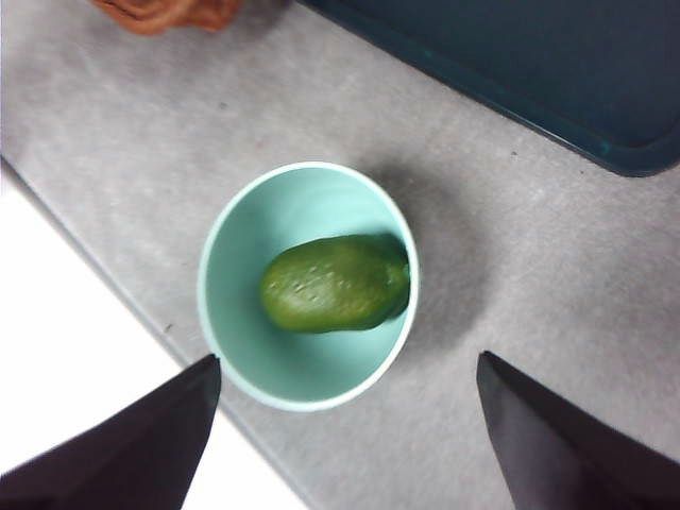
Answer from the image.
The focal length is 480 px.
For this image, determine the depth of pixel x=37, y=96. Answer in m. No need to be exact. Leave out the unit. 0.41
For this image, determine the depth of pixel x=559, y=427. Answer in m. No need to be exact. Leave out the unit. 0.08
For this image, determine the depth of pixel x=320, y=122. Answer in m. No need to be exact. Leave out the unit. 0.30
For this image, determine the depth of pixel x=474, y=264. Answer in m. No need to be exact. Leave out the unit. 0.26
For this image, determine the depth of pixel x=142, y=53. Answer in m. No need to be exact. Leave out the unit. 0.37
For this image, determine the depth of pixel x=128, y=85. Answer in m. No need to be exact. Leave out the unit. 0.37
